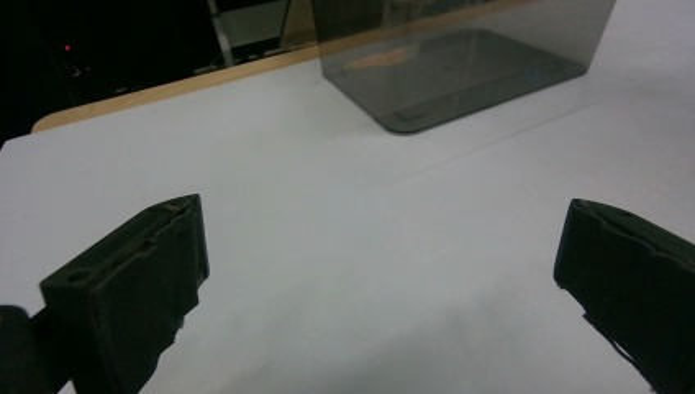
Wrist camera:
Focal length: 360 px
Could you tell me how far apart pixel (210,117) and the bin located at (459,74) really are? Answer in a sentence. I'd say 22.0 centimeters.
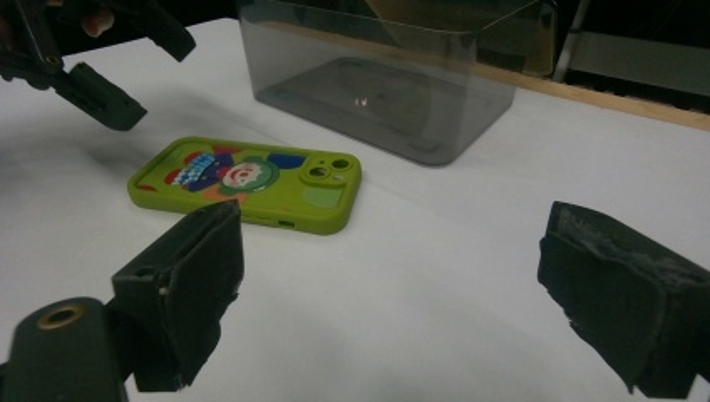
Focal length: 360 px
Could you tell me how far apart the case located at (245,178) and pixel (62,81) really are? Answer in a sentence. I'd say 11.2 centimeters.
